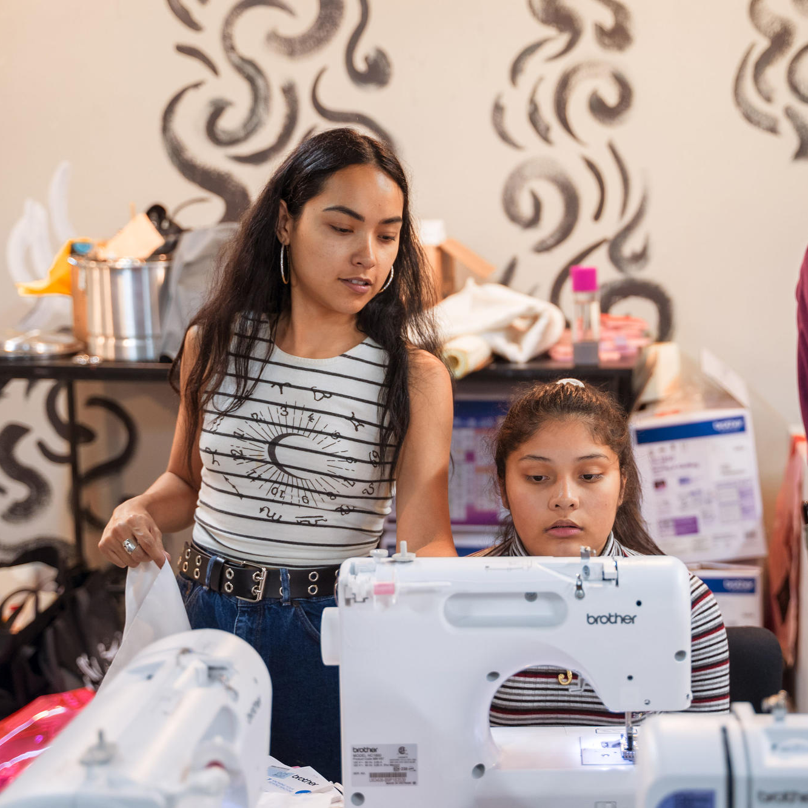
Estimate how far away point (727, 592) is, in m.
2.709
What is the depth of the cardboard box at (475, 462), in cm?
297.3
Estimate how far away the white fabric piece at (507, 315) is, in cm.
280.9
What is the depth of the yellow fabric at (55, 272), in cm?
298.6
